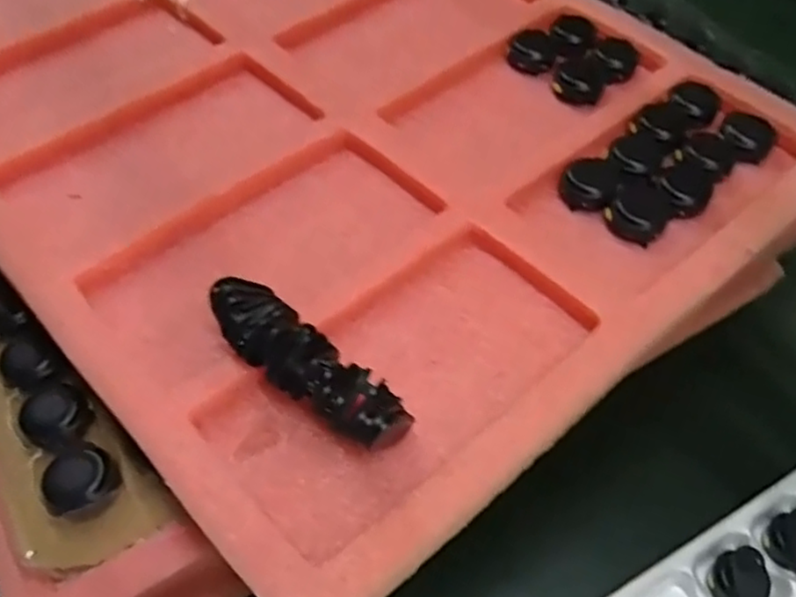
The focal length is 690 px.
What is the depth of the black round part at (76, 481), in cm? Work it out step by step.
Endpoints: (40, 481), (121, 481)
Real size ≈ 3.4 cm
Size in pixels = 121 - 40 = 81 px
Depth = focal length * real size / size in pixels = 690 * 3.4 / 81 = 29.0 cm
